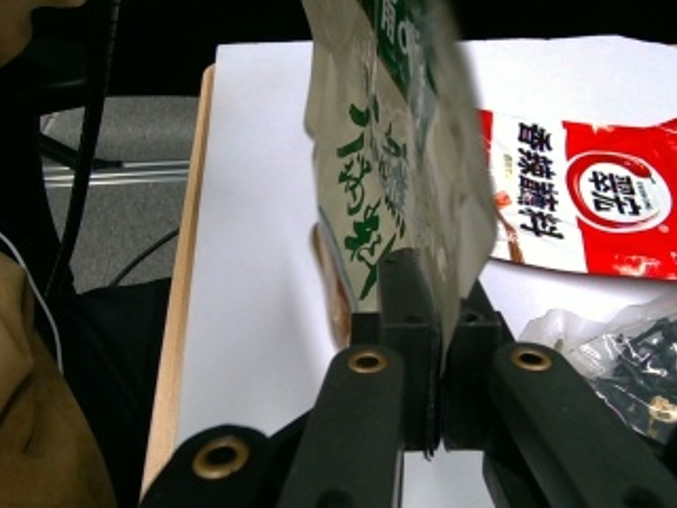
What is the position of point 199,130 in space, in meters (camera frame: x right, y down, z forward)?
(-0.106, -0.095, 0.364)

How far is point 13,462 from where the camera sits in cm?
20.8

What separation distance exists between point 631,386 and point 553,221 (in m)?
0.115

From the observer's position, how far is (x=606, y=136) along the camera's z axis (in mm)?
325

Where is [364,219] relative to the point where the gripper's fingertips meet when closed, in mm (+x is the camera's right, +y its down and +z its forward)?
(-10, -20, 39)

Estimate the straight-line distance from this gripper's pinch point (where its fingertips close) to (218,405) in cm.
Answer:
13.8

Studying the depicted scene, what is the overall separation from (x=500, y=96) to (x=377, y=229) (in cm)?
29.1

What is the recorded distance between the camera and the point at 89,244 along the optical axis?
1194mm

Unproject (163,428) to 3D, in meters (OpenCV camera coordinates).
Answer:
(-0.077, 0.078, 0.212)

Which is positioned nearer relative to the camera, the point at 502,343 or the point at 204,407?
the point at 502,343

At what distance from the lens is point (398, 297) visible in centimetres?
9.0

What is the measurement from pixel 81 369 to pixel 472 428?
30.2cm

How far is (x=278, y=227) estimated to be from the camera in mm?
281

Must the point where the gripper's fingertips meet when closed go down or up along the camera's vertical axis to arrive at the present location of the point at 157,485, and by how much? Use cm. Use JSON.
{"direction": "down", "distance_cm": 1.8}

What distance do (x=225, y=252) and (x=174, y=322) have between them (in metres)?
0.047

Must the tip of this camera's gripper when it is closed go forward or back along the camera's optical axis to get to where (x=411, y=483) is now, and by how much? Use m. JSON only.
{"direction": "forward", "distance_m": 0.075}

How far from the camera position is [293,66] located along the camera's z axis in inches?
15.77

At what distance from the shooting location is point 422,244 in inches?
3.83

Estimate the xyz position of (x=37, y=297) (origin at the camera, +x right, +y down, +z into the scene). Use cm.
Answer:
(-19.2, 2.8, 31.0)

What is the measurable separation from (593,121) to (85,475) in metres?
0.410

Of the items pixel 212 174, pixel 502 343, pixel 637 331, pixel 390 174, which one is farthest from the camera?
pixel 212 174

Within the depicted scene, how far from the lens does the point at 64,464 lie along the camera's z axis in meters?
0.233

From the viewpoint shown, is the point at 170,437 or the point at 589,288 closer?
the point at 170,437

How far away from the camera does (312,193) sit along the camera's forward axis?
29.9 centimetres

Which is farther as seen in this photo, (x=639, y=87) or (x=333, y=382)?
(x=639, y=87)

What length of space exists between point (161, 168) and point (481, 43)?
1.141 meters

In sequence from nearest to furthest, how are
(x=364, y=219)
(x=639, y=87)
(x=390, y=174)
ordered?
(x=390, y=174), (x=364, y=219), (x=639, y=87)
